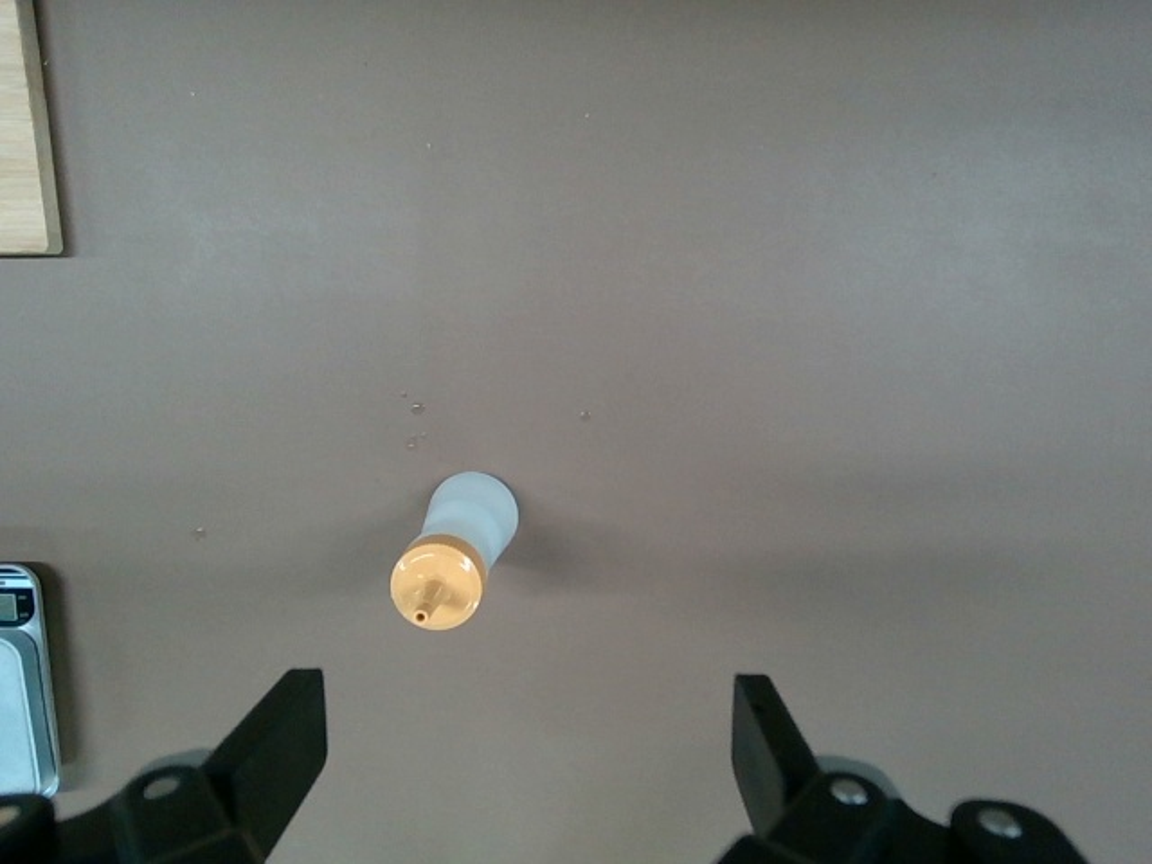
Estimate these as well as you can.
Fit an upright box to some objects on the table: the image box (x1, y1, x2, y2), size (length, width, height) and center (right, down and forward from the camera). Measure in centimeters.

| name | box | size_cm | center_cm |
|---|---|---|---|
| white bottle with orange cap | [391, 472, 518, 630] | [5.9, 5.9, 17.6] | [-7.5, 7.2, 47.0] |

